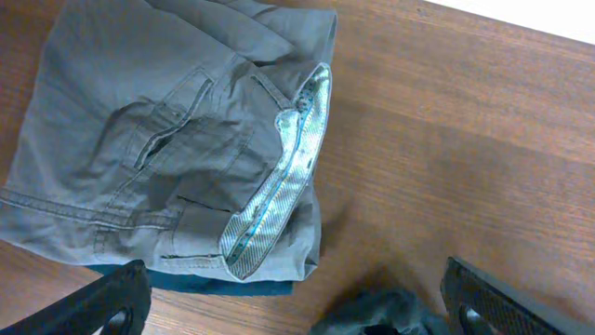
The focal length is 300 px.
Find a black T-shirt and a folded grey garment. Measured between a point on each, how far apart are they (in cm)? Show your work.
Black T-shirt: at (381, 317), depth ≈ 28.2 cm
Folded grey garment: at (168, 140), depth ≈ 27.0 cm
Offset in the image plane ≈ 25.5 cm
Depth offset = 28.2 - 27.0 = 1.2 cm
Straight-line distance = √(offset in the image plane² + depth offset²) = √(25.5² + 1.2²) = 25.5 cm
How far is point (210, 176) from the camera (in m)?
0.26
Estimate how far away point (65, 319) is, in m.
0.06
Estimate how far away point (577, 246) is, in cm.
33.0
